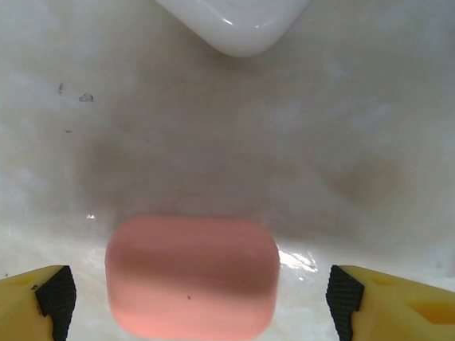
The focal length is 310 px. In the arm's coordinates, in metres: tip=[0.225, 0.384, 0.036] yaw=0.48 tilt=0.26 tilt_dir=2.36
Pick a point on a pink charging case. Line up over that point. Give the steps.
Pink charging case: pixel (192, 277)
Going straight down, the gripper lands at: (203, 269)
Gap right in the image ≈ -0.004 m
Gap up in the image ≈ -0.003 m
Image right, in the arm's axes = (cos(yaw), sin(yaw)) = (cos(0.48), sin(0.48)) = (0.887, 0.462)
Image up, in the arm's axes = (-sin(yaw), cos(yaw)) = (-0.462, 0.887)
Move = gap right × image right + gap up × image up = -0.004 × (0.887, 0.462) + (-0.003) × (-0.462, 0.887) = (-0.002, -0.005) m
Goal = tip + move = (0.225, 0.384) + (-0.002, -0.005) = (0.223, 0.379) m
Length of the move = √((-0.002)² + (-0.005)²) = 0.005 m
Lined up to begin with (within 0.02 m)? 0.005 < 0.02, so yes
